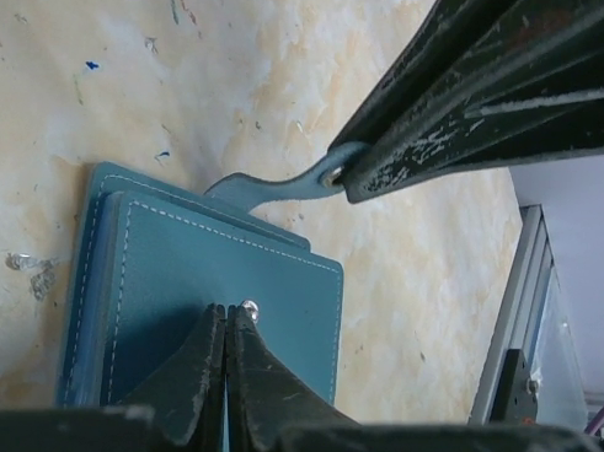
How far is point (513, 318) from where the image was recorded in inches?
19.52

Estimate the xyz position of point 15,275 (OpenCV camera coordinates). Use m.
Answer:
(-0.069, 0.012, 0.119)

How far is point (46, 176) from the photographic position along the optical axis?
0.130 metres

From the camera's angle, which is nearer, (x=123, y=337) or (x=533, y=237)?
(x=123, y=337)

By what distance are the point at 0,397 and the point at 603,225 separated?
64.0 centimetres

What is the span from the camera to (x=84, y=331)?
0.125m

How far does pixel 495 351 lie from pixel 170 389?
409mm

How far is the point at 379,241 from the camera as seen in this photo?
0.290 m

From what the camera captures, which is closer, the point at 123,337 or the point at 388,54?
the point at 123,337

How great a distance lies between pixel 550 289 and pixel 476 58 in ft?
1.825

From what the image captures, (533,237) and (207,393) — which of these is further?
(533,237)

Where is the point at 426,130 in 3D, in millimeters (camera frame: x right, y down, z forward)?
(29, -23, 133)

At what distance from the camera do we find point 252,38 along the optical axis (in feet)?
0.700

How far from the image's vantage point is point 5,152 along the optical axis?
4.77 inches

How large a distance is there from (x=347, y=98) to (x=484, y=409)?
25.7 centimetres

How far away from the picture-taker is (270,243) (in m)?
0.168

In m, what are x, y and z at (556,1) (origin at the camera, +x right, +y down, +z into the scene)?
(0.048, -0.043, 0.110)

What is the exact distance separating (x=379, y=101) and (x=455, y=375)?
0.275 metres

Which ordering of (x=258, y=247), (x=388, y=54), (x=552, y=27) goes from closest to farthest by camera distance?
(x=552, y=27)
(x=258, y=247)
(x=388, y=54)

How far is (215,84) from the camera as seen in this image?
0.628 ft

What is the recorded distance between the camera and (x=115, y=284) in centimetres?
12.2

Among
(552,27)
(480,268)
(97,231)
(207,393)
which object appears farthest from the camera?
(480,268)

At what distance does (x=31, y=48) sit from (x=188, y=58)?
6.0cm
